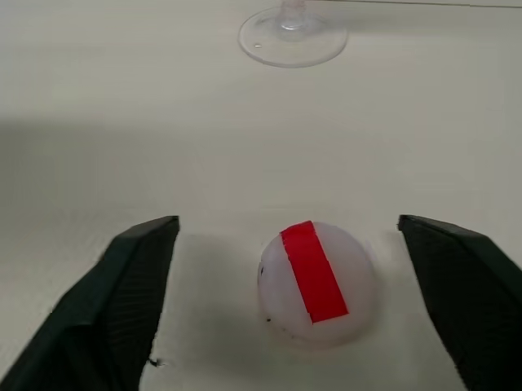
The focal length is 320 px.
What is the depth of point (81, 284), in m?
0.062
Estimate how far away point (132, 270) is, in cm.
6.7
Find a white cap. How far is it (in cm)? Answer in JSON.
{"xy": [317, 282], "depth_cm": 8.6}
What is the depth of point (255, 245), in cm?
11.1
